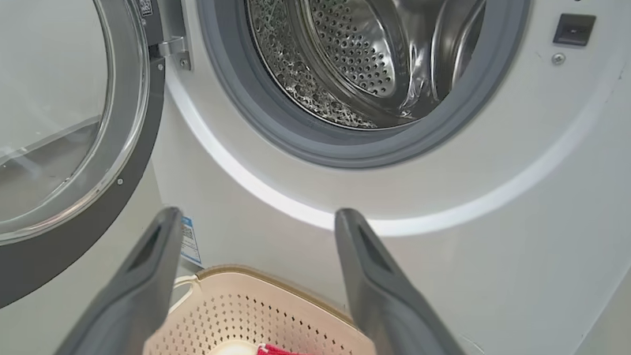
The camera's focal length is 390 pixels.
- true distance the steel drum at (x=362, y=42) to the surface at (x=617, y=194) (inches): 21.9
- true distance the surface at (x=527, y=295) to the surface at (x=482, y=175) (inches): 5.1
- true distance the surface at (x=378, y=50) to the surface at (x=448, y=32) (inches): 5.2
